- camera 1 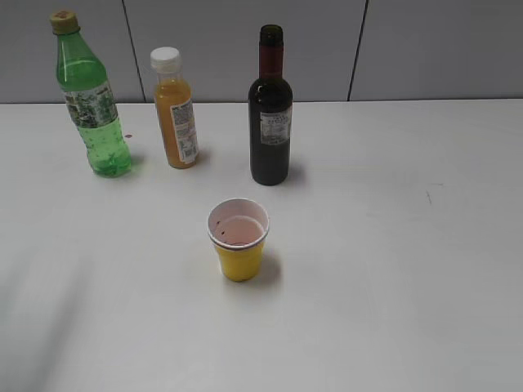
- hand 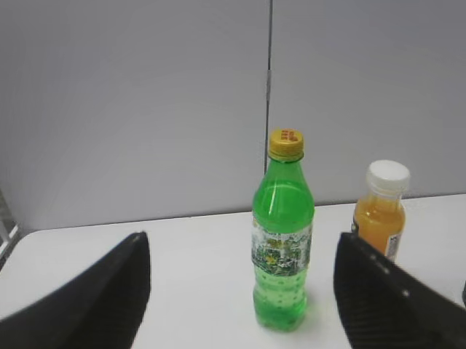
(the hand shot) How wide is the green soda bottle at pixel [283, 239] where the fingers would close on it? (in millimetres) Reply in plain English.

Approximately 59 millimeters.

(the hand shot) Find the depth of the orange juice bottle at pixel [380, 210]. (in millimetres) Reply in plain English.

Maybe 382 millimeters.

